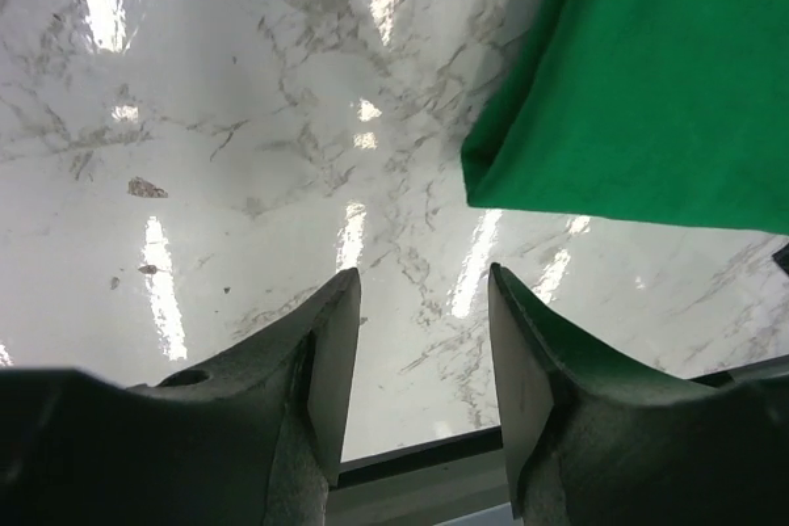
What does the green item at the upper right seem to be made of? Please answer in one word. Fabric
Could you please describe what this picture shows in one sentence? A gripper's two dark fingers reach over a glossy white marble-patterned surface, with a piece of green cloth lying at the upper right.
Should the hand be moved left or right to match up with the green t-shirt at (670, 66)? right
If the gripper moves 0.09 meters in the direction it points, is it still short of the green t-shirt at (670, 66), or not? No.
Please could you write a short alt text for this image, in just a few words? Gripper near green cloth on marbled surface
